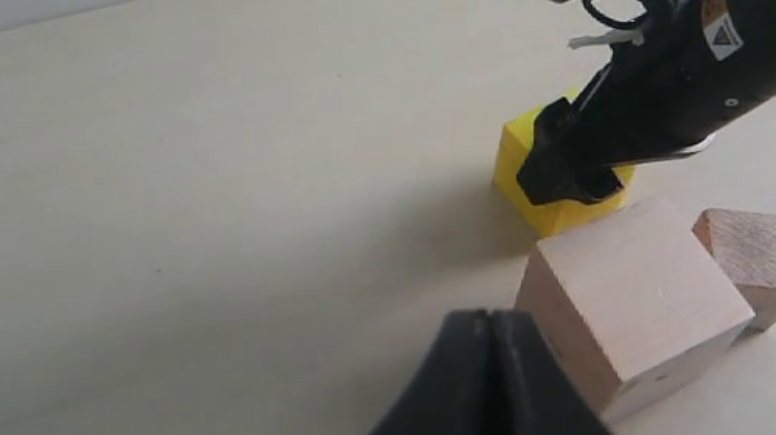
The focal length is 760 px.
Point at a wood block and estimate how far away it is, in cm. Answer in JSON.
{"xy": [635, 308], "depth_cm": 36.5}
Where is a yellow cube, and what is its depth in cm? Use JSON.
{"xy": [551, 221], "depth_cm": 45.9}
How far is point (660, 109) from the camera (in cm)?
34.7
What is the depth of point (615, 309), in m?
0.363
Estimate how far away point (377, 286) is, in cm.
44.6
